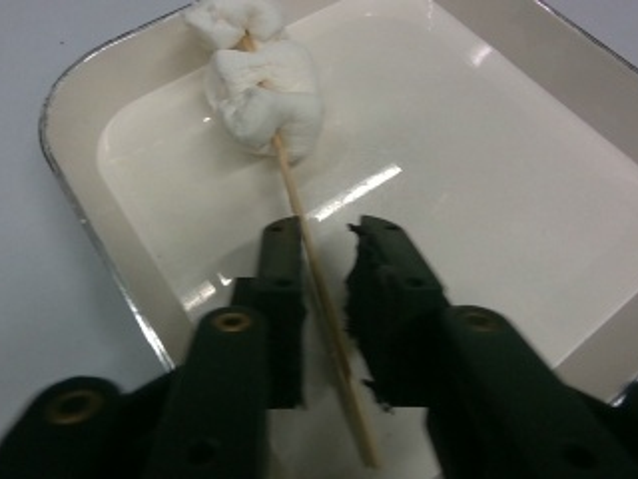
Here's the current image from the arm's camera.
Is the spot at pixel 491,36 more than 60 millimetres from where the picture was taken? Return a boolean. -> true
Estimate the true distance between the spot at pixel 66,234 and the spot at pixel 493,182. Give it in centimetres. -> 12.5 centimetres
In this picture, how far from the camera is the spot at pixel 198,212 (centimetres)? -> 12.2 centimetres
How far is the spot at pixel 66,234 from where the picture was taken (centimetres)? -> 11.8 centimetres
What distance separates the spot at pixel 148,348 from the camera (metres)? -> 0.107 metres
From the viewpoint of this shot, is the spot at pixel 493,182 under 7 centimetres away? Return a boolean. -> false
